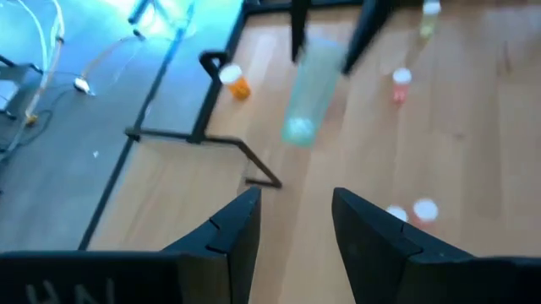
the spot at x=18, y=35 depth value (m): 2.87
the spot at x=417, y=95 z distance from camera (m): 0.47
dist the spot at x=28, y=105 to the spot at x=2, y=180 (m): 0.65
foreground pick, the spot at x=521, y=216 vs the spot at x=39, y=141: spot at x=521, y=216
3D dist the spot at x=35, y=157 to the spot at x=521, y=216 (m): 2.76
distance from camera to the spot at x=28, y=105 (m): 2.31
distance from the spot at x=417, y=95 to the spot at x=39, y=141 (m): 2.69
